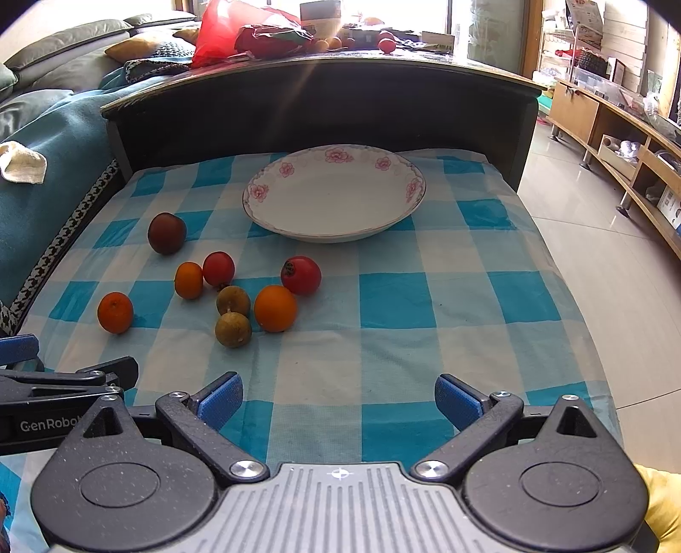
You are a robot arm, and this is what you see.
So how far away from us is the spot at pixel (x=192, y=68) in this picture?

Roughly 56.0 centimetres.

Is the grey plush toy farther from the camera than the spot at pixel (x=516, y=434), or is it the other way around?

No grey plush toy visible.

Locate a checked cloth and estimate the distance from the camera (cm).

(x=383, y=362), 20.6 centimetres

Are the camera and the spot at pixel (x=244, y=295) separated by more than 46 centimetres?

No.

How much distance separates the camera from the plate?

Roughly 33.2 centimetres.

